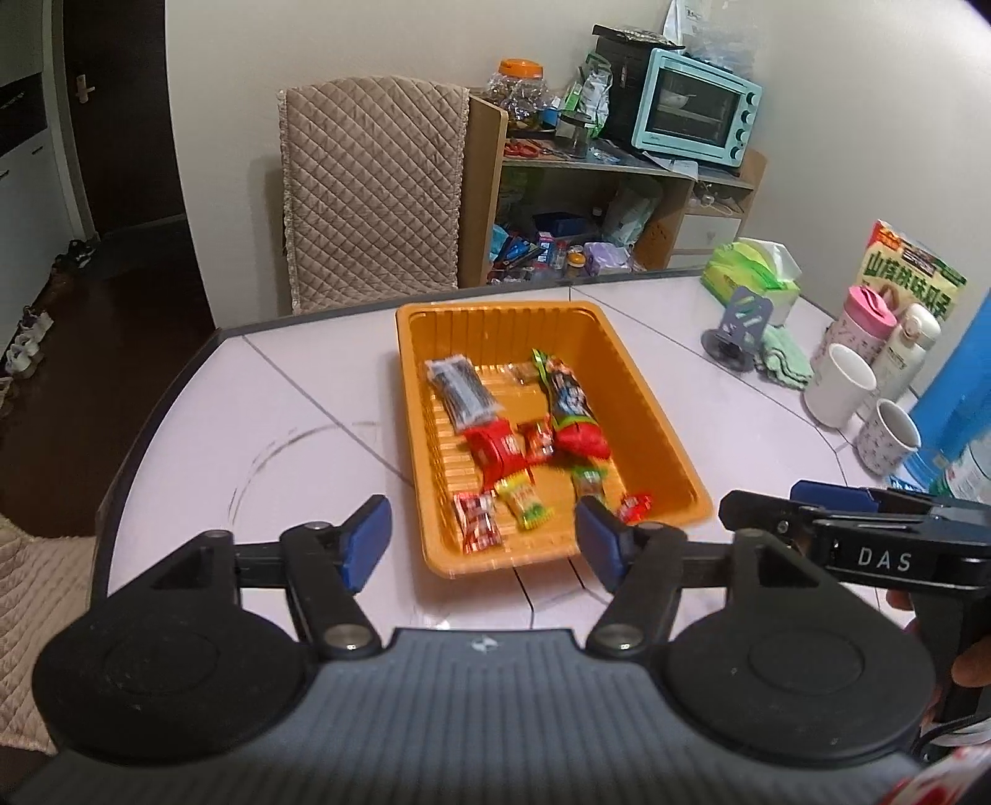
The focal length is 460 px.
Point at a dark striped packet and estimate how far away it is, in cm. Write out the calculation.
Position in the image: (462, 391)
Opposite edges: (443, 400), (480, 380)
Apparent size = √((480 - 443)² + (400 - 380)²) = 42 px
True size ≈ 4.1 cm
Depth = focal length · true size / apparent size = 460 · 4.1 / 42 = 44.9 cm
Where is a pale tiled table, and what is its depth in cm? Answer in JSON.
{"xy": [298, 428], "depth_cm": 40.8}
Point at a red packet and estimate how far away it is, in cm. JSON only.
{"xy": [496, 449], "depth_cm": 37.8}
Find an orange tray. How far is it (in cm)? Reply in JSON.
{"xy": [617, 383], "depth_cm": 42.8}
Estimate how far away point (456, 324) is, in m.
0.458
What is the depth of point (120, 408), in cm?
125.0
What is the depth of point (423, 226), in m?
1.085
